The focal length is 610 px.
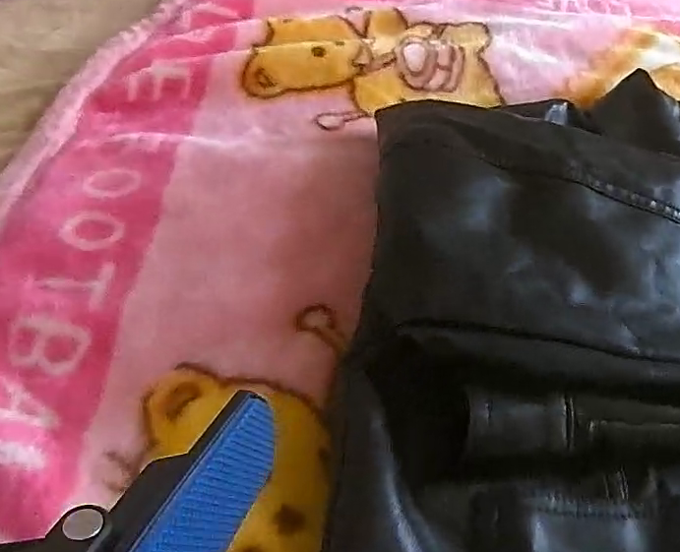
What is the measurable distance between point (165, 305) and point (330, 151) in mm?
151

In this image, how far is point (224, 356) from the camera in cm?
28.5

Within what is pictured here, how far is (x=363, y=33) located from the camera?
50.8 cm

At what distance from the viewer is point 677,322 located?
249 millimetres

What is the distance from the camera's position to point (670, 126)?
0.363 meters

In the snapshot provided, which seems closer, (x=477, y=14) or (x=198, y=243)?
(x=198, y=243)

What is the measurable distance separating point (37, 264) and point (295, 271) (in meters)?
0.156

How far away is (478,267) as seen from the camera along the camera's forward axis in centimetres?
26.2

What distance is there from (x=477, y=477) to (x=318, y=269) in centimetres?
13.9

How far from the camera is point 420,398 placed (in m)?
0.243

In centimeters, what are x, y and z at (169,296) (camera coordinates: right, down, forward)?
(-8.9, 1.1, 30.8)

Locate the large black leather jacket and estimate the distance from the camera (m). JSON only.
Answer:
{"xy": [666, 394], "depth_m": 0.225}

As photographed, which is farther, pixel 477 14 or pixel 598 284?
pixel 477 14

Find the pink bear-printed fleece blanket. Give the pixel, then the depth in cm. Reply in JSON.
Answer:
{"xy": [56, 295], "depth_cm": 31.0}

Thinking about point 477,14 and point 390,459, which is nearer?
point 390,459

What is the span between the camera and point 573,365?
0.231m

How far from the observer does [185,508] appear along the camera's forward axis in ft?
0.292

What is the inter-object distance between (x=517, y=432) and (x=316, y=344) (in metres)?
0.104

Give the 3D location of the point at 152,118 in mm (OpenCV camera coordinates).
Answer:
(-141, -108, 418)
